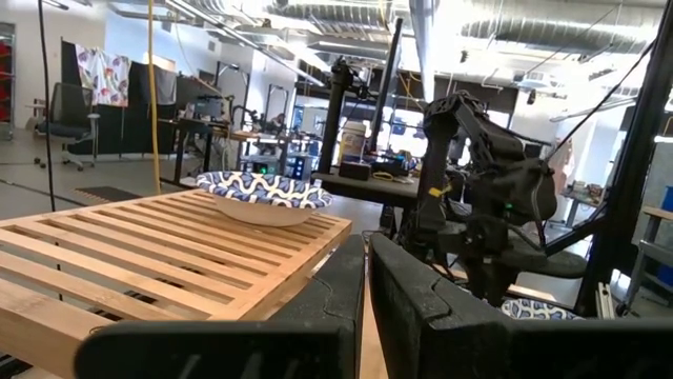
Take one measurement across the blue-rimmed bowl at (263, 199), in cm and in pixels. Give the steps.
True size: about 13.9 cm
Edges: (212, 194), (328, 205)
Apparent size = sqrt((328 - 212)^2 + (205 - 194)^2) = 117 px
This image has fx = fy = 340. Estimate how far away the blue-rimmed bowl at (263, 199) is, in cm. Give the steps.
Depth = focal length * true size / apparent size = 340 * 13.9 / 117 = 40.4 cm
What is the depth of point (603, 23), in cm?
331.0
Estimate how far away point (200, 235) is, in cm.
35.9
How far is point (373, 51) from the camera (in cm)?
461.2
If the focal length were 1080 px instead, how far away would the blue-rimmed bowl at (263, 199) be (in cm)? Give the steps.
Depth = focal length * true size / apparent size = 1080 * 13.9 / 117 = 128.3 cm
